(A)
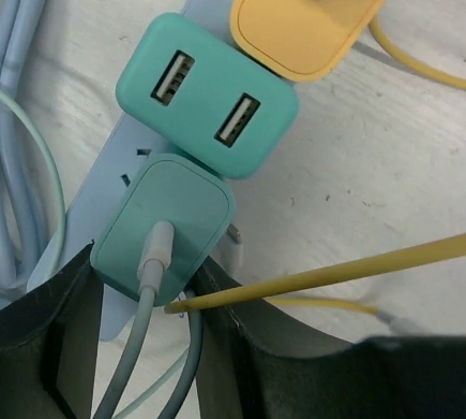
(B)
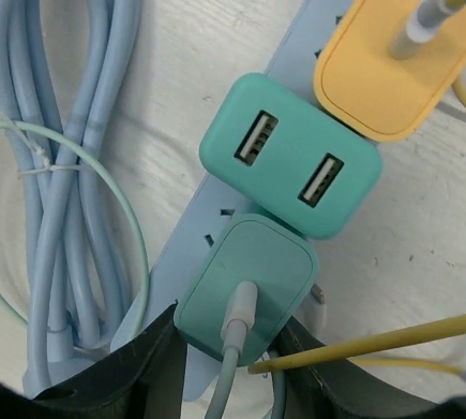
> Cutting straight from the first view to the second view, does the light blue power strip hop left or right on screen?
right
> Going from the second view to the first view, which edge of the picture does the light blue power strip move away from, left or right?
right
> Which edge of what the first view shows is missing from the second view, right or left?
right
